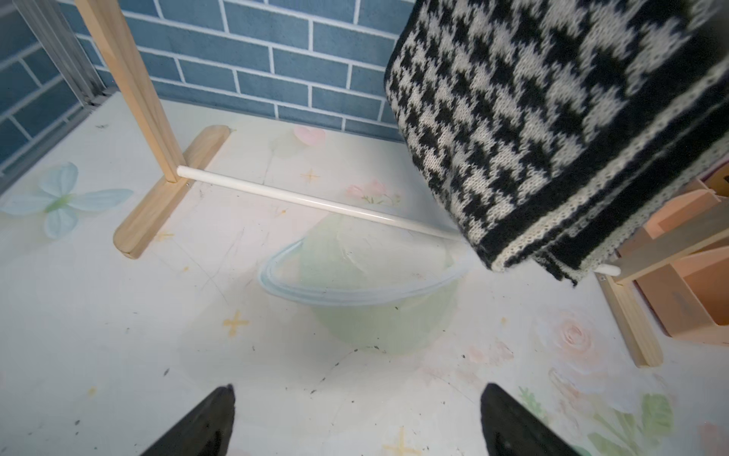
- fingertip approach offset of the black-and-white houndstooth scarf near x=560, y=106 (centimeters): 8
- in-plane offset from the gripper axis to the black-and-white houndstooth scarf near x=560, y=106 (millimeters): 101 to the right, 88 up
